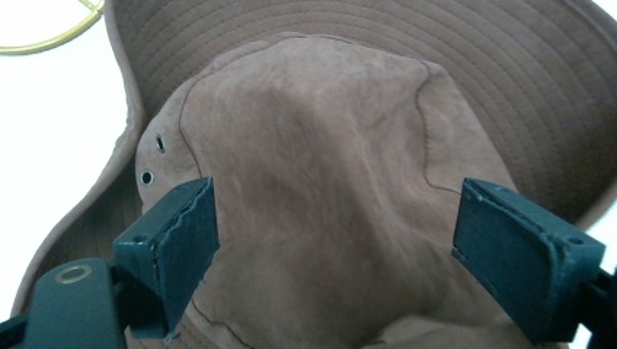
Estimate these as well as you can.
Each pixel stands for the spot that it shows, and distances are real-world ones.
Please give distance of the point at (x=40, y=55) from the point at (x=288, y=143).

About 23.3 cm.

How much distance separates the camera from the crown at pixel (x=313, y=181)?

About 10.8 cm.

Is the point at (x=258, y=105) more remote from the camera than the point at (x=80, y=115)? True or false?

False.

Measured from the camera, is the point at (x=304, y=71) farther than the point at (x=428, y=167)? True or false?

False.

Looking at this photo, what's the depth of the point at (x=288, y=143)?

About 11.0 cm.

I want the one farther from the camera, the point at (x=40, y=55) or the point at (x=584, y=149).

The point at (x=40, y=55).

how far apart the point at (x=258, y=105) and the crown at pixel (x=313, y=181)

About 3.4 cm.

